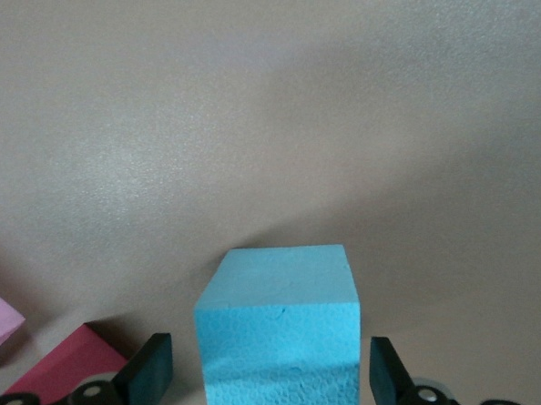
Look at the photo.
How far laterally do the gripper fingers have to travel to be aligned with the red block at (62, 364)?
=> Left by 10.4 centimetres
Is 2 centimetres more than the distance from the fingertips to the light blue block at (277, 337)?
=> Nope
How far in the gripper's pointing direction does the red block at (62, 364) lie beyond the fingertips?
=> 0.9 centimetres
